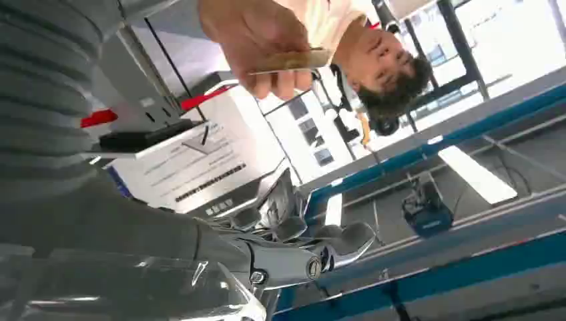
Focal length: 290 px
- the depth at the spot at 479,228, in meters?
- 2.027 meters.
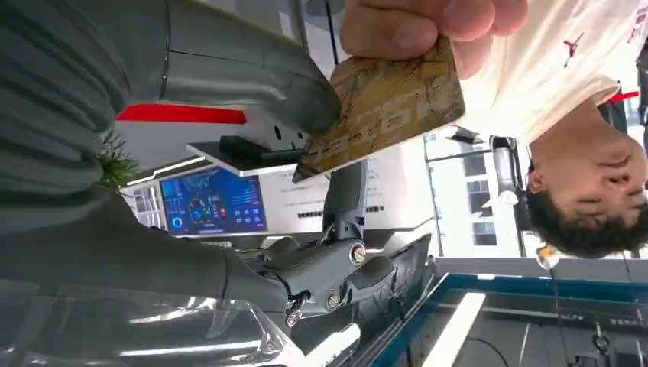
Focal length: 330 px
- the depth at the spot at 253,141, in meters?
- 1.108 meters.
